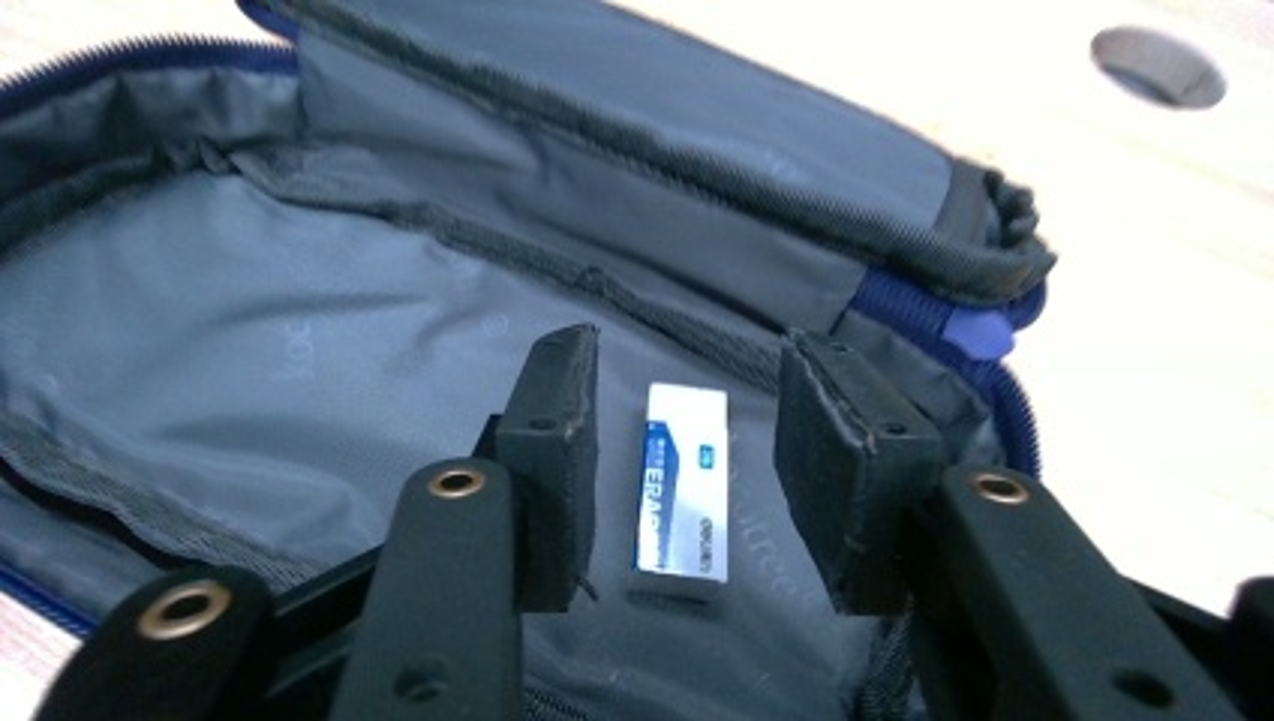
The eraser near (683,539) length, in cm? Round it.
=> Based on the photo, the length of the eraser near (683,539) is estimated at 5 centimetres.
